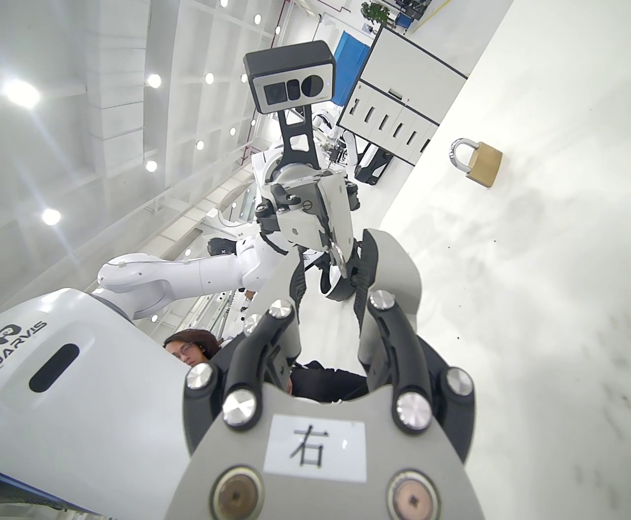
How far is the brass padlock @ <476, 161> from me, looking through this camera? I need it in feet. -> about 0.9 feet
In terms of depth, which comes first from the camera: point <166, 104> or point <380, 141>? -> point <380, 141>
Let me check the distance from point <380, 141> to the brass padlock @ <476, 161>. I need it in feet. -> about 7.5 feet
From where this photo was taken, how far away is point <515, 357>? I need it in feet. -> about 0.6 feet
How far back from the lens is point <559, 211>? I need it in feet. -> about 0.6 feet
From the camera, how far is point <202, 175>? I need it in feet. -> about 19.7 feet
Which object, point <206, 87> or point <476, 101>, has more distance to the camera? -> point <206, 87>
